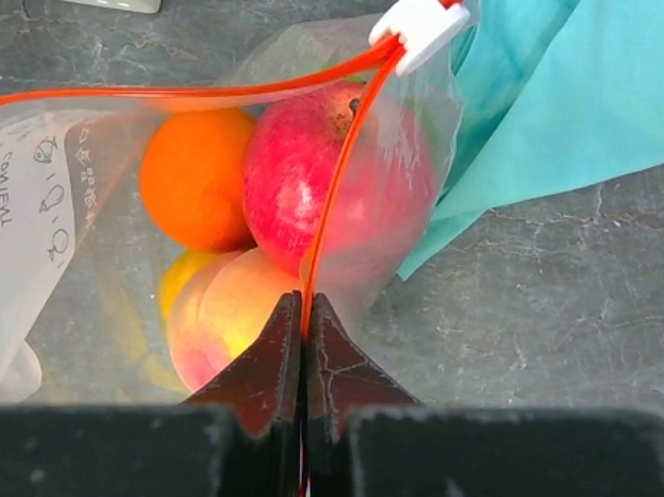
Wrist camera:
camera-to-spot at 563,231 distance: 34.2 centimetres.
depth to the spot at 461,348: 35.7 centimetres.
depth at the spot at 589,323: 34.6 centimetres.
the spot at 522,300 camera distance: 34.9 centimetres.
estimated depth of the spot at 583,10: 29.1 centimetres.
the spot at 164,164 camera depth: 26.9 centimetres.
viewer distance to the spot at 228,299: 23.6 centimetres.
